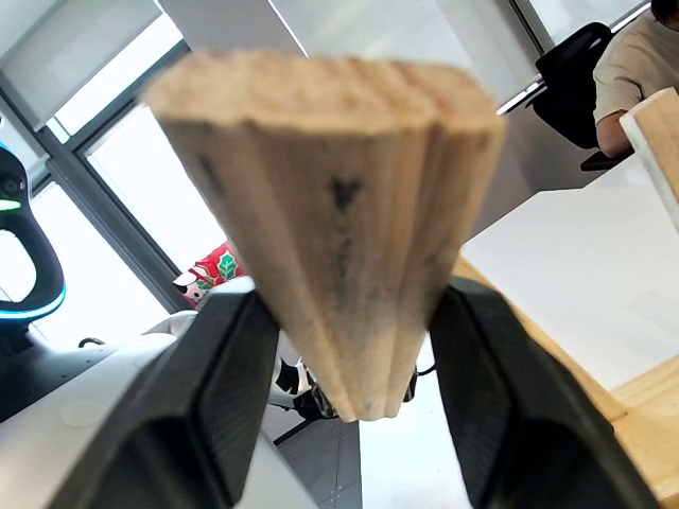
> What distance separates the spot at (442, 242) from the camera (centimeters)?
About 6.3 centimeters.
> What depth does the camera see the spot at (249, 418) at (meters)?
The camera is 0.070 meters from the spot at (249, 418).
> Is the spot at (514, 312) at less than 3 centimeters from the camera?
No
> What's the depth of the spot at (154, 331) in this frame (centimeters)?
27.4 centimeters.
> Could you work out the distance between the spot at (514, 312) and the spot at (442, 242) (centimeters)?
I'd say 2.2 centimeters.
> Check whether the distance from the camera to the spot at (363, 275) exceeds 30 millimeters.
Yes
